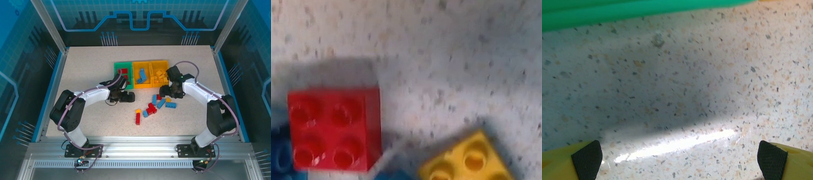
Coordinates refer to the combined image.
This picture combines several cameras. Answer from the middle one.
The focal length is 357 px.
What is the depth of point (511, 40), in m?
0.139
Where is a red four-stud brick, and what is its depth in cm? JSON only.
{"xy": [334, 129], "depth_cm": 13.6}
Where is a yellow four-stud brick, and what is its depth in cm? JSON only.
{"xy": [469, 177], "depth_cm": 14.3}
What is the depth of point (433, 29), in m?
0.143
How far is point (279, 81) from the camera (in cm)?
15.7
